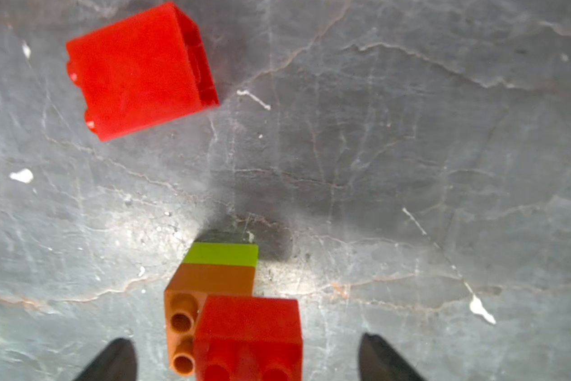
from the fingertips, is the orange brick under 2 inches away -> Yes
